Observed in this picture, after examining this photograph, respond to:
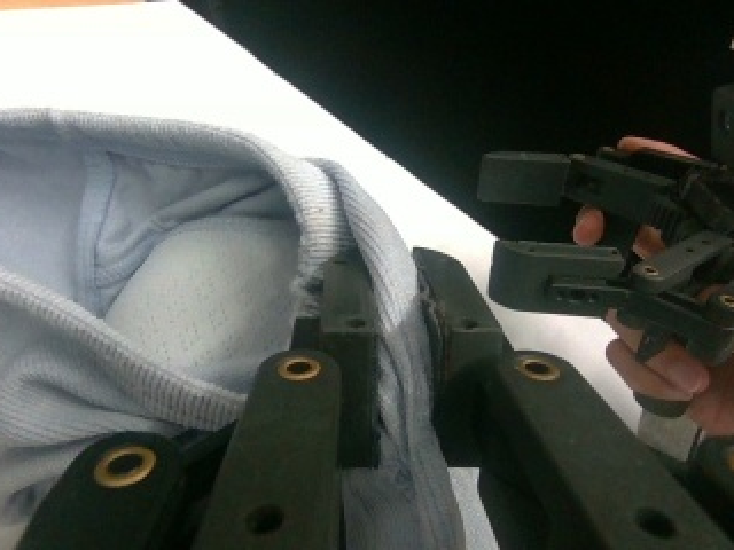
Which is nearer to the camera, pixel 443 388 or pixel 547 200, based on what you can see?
pixel 443 388

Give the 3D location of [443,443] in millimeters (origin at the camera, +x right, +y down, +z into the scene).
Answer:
(13, 28, 84)

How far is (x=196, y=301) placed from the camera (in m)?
0.149

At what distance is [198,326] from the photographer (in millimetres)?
143

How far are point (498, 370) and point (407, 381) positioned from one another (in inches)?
0.72

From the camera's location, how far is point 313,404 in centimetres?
6.6

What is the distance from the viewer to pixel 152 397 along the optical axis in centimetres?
10.9

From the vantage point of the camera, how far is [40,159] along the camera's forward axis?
0.533ft

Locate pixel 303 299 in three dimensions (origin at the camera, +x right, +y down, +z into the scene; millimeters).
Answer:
(-14, 5, 112)

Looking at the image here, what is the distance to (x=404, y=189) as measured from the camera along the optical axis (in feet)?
1.259

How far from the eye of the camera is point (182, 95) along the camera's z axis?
13.77 inches

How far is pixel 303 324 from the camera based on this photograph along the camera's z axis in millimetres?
92

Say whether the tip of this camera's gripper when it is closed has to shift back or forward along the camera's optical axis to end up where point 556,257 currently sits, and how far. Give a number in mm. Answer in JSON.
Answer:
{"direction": "forward", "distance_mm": 53}

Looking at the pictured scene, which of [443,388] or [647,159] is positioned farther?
[647,159]

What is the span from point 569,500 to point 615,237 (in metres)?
0.205

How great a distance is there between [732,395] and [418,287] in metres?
0.218

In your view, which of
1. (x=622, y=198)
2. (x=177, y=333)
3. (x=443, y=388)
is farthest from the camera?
(x=622, y=198)

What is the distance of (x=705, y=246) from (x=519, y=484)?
14.9 cm

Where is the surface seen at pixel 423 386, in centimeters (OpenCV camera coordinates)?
(1.0, 1.9, 8.7)

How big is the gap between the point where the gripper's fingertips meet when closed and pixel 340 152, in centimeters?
28.8

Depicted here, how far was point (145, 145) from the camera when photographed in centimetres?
15.4

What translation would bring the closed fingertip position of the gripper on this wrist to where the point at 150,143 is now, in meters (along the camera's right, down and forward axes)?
(-0.072, -0.049, 0.038)

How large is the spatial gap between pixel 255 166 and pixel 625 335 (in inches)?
7.36

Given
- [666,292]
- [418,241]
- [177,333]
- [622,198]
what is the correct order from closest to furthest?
[177,333], [666,292], [622,198], [418,241]

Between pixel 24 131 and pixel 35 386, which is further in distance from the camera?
pixel 24 131

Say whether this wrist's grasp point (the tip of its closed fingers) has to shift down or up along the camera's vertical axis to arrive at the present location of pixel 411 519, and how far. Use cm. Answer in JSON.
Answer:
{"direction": "down", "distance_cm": 3.6}
